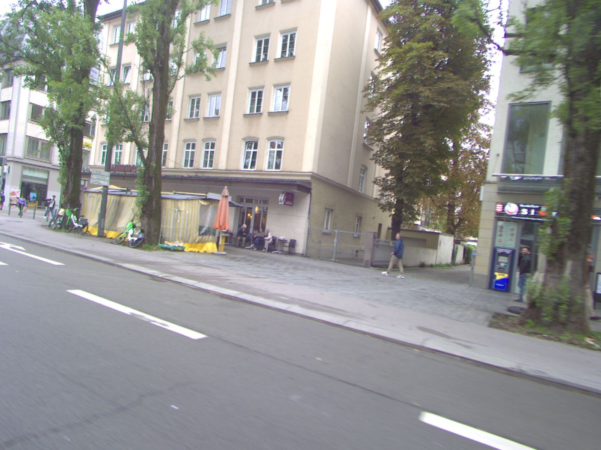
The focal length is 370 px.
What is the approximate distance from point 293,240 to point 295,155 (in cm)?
442

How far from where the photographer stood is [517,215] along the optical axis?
14.7 metres

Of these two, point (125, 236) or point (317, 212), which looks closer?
point (125, 236)

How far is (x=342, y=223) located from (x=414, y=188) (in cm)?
493

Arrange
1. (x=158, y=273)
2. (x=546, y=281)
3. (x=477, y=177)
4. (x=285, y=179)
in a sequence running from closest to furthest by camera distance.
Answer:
(x=546, y=281) → (x=158, y=273) → (x=285, y=179) → (x=477, y=177)

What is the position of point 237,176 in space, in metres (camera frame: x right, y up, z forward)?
(-3.77, 2.77, 22.01)

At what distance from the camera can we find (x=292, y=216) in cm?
1974

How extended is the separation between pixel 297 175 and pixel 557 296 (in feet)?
44.9

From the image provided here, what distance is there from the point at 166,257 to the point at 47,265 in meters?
4.10

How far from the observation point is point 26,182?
43434mm

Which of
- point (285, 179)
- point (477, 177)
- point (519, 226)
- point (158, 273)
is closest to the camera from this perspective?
point (158, 273)

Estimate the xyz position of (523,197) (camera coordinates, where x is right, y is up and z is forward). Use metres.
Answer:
(8.62, 1.01, 14.52)

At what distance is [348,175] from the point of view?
916 inches

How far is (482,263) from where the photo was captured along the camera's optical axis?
593 inches

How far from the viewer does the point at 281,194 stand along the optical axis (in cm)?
2018

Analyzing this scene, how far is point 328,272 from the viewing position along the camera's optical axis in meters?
13.8

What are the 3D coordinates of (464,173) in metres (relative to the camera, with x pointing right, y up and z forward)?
(15.60, 4.72, 35.77)

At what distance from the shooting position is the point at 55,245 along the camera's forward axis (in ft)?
41.1

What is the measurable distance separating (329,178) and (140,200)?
33.9 ft

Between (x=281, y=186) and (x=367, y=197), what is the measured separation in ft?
31.2

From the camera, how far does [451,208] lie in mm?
36690

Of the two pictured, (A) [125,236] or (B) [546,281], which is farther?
(A) [125,236]
